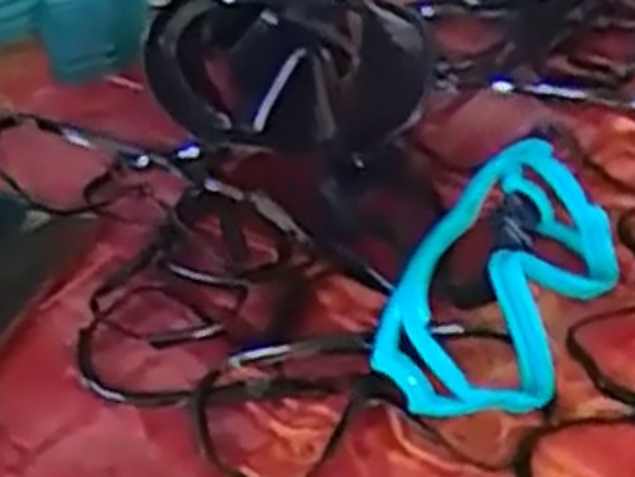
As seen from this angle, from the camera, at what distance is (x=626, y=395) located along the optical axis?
0.579 metres

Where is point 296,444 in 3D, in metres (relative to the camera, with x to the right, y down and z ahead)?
(-0.010, 0.093, 0.562)

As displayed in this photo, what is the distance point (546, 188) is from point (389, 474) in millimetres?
195

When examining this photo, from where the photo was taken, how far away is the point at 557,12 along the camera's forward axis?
0.773 meters

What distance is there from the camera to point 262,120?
0.729m

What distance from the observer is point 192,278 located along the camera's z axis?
627mm

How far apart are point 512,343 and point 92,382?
0.199 meters

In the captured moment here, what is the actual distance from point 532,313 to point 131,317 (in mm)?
199

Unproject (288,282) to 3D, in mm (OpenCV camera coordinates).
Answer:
(-15, 22, 622)

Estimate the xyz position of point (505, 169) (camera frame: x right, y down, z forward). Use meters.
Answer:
(0.091, -0.034, 0.619)

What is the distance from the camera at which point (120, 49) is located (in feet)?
2.586

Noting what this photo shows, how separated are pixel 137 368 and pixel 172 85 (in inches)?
8.13

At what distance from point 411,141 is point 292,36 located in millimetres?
98

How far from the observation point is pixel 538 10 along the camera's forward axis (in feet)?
2.527

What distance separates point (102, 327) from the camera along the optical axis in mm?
604

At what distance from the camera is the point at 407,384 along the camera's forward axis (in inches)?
21.86

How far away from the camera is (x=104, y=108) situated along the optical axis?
2.627 ft

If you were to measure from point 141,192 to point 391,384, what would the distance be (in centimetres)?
17.9
